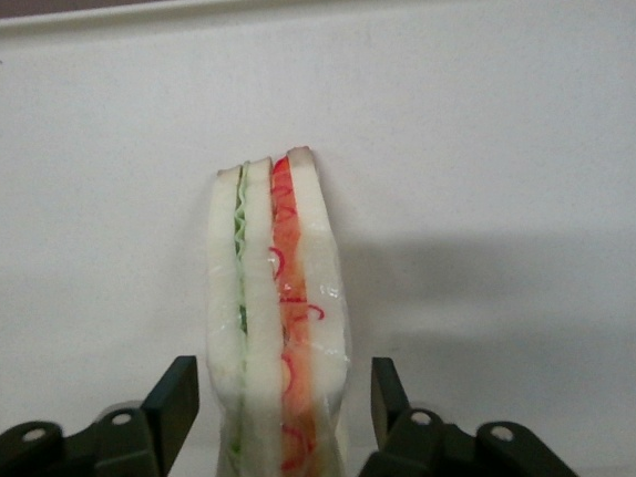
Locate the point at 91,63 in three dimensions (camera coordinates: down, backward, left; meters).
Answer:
(-0.084, -0.204, 0.109)

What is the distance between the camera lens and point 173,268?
217 mm

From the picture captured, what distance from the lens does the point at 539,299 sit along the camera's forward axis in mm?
214

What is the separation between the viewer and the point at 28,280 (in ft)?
0.725

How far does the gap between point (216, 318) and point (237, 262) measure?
2.3 cm

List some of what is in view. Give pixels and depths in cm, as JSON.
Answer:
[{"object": "tray", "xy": [515, 131], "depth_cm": 20.3}, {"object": "sandwich", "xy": [276, 318], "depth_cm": 14.9}]

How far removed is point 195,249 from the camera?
0.708ft

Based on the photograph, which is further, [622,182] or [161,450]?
[622,182]

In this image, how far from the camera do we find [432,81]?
0.201 meters

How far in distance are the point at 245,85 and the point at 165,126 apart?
4.4 cm

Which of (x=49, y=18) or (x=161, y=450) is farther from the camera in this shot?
(x=49, y=18)

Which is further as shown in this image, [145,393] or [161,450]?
[145,393]

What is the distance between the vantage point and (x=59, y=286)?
0.724 ft

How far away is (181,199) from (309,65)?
0.090 metres

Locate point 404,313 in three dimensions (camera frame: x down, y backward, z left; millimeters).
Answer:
(38, -217, -44)

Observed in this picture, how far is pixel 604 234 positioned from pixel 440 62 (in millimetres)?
116

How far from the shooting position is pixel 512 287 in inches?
8.40

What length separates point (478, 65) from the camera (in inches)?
7.84
